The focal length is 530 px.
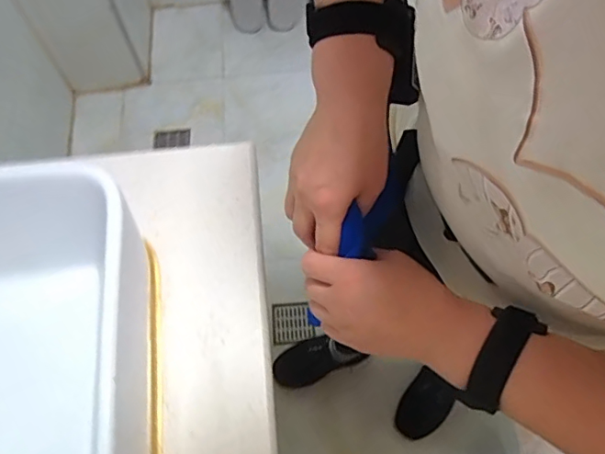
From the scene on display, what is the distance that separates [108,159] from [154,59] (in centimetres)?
122.3

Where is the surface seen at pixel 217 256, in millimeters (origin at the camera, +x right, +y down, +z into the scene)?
(-89, 31, 552)

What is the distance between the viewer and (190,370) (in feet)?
1.643

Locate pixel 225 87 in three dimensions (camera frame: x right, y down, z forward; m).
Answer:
(-0.239, -0.427, 1.651)

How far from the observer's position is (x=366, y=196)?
15.75 inches

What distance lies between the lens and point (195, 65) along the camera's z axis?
5.565 ft

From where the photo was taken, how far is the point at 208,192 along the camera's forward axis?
1.930 feet

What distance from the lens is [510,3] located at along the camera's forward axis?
0.649 ft

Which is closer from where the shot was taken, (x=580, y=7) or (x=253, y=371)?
(x=580, y=7)

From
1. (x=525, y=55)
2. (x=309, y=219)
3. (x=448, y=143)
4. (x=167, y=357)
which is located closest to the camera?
(x=525, y=55)

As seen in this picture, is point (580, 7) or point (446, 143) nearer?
point (580, 7)

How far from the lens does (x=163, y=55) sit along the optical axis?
5.605 ft

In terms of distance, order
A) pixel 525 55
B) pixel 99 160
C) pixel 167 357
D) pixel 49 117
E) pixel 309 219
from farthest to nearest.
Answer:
1. pixel 49 117
2. pixel 99 160
3. pixel 167 357
4. pixel 309 219
5. pixel 525 55

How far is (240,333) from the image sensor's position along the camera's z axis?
0.518 meters

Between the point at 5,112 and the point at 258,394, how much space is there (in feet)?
4.252

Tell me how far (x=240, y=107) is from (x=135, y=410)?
48.92 inches

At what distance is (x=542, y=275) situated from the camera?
24.8cm

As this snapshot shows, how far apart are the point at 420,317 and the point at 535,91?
18.9cm

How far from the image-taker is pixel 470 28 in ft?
0.697

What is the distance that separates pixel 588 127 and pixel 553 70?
0.024m

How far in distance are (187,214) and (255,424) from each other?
22.7cm

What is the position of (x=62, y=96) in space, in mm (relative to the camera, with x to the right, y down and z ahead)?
(-712, -387, 1586)

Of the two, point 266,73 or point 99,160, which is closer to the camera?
point 99,160
